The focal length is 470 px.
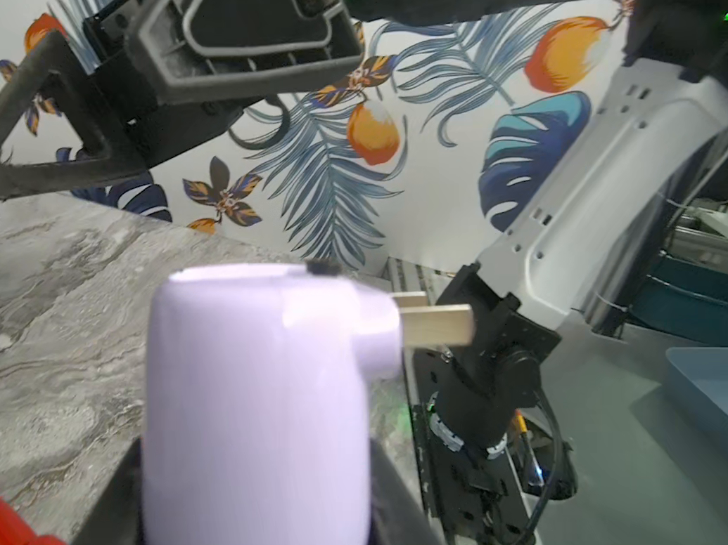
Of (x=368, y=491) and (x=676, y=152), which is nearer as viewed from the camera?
(x=368, y=491)

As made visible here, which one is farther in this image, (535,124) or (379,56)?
(535,124)

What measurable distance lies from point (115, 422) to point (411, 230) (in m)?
0.500

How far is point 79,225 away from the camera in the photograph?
1.910ft

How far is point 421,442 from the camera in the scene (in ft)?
1.594

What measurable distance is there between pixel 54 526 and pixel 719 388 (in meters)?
0.716

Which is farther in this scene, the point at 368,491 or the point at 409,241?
the point at 409,241

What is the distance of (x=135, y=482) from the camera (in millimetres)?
82

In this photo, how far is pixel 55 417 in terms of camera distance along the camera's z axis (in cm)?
36.0

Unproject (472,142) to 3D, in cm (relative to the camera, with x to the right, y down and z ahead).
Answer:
(14.5, -17.4, 69.3)

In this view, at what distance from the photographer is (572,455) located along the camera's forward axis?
1.755ft

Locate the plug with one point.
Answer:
(437,323)

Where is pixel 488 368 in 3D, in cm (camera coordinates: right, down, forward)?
(9.5, 7.0, 43.4)

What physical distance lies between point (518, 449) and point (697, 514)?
0.162 m

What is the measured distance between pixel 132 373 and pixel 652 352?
2.214 feet

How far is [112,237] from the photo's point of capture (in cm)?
58.2

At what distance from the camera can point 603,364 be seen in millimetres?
693

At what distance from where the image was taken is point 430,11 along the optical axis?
230 mm
